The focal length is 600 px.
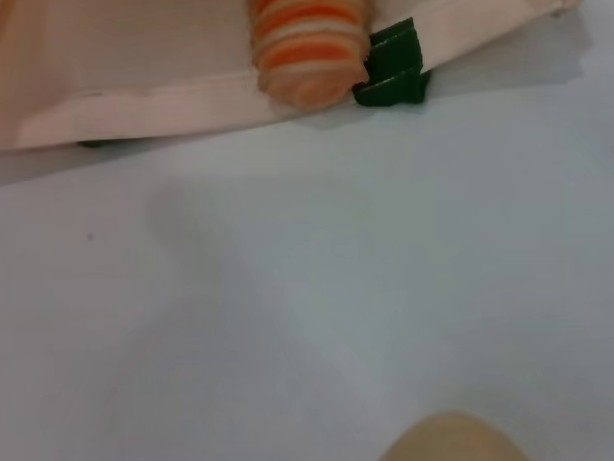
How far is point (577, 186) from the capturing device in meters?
0.273

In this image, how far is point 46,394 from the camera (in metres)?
0.269

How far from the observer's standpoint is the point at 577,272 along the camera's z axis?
0.256 metres

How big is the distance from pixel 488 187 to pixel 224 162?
13.0cm

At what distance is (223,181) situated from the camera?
0.304 m

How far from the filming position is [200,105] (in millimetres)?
316

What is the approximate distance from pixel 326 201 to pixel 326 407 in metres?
0.096

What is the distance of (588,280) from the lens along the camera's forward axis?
0.832 ft

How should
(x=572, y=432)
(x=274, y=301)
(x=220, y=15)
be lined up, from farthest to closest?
(x=220, y=15) → (x=274, y=301) → (x=572, y=432)

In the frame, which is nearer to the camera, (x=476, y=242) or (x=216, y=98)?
(x=476, y=242)

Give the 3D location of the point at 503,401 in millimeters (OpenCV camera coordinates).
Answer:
(77, 67, 238)

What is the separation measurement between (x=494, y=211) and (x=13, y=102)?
243 millimetres

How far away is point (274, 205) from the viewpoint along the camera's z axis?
29.3 centimetres

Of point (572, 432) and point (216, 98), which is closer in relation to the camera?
point (572, 432)

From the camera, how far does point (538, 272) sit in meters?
0.258

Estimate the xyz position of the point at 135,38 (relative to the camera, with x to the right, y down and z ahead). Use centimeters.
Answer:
(-9.1, -10.2, 32.5)

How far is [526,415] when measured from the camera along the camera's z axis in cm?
23.5

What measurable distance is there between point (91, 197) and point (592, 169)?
0.794 feet

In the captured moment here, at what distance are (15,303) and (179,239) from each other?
82 mm

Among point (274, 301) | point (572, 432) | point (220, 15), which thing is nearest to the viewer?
point (572, 432)

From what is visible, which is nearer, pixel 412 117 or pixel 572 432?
pixel 572 432

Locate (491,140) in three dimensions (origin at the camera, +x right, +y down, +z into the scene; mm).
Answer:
(88, -43, 290)

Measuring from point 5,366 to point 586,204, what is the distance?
27.0 centimetres
